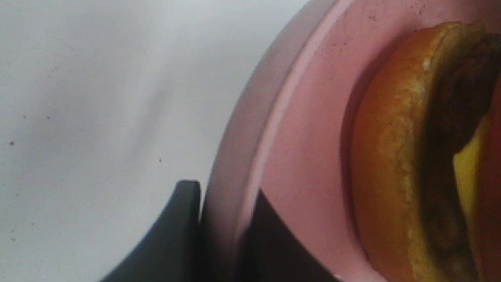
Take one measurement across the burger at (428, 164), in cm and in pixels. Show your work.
Actual size: about 3.6 cm
Edges: (350, 158), (475, 169)
Size in pixels = sqrt((475 - 350)^2 + (169 - 158)^2) = 125 px
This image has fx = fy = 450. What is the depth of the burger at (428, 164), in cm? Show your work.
Distance from the camera = focal length * actual size / size in pixels = 450 * 3.6 / 125 = 13.0 cm
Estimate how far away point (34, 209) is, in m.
0.21
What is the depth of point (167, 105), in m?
0.25
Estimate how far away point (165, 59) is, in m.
0.25
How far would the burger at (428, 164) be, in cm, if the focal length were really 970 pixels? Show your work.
Distance from the camera = focal length * actual size / size in pixels = 970 * 3.6 / 125 = 27.9 cm
